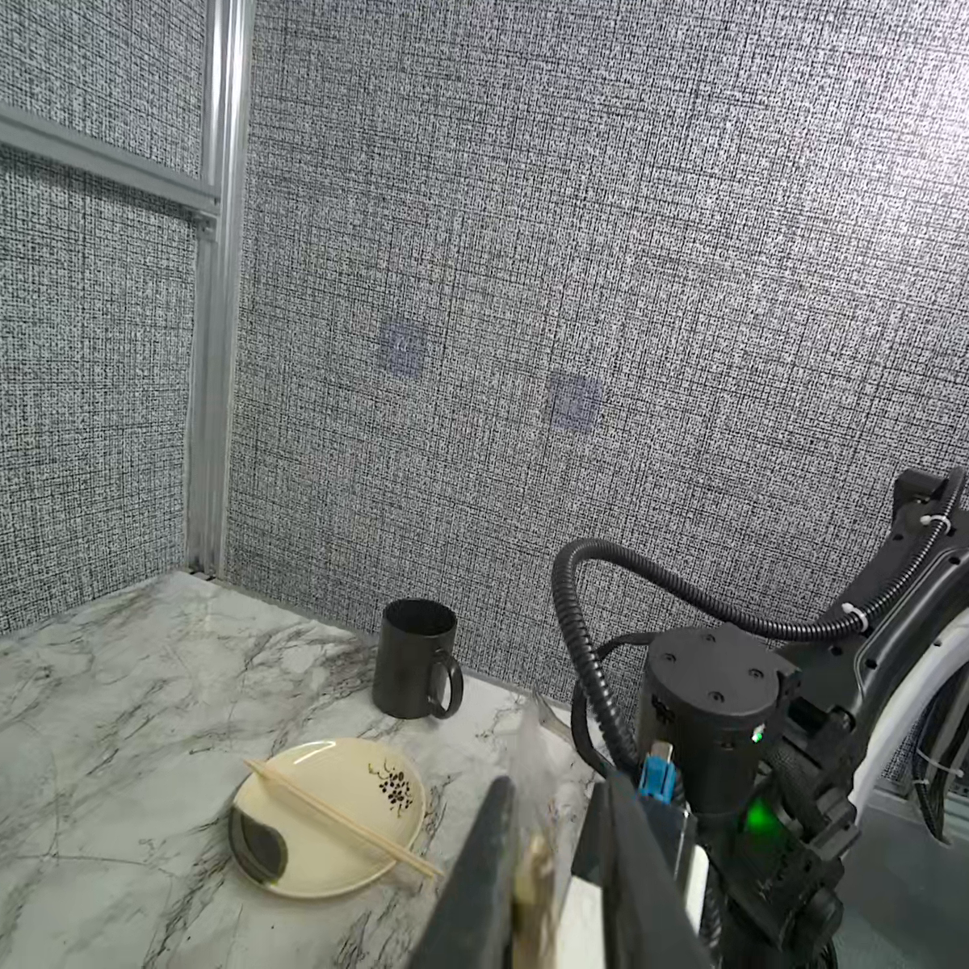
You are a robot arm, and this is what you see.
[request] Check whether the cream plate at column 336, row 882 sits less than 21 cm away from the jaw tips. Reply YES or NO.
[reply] NO.
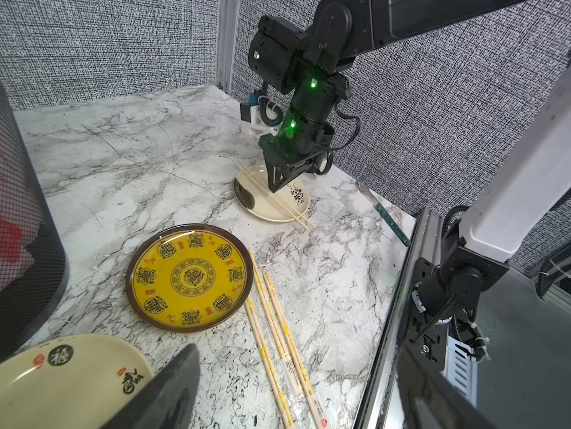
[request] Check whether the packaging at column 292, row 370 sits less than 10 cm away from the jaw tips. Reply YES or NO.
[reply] NO.
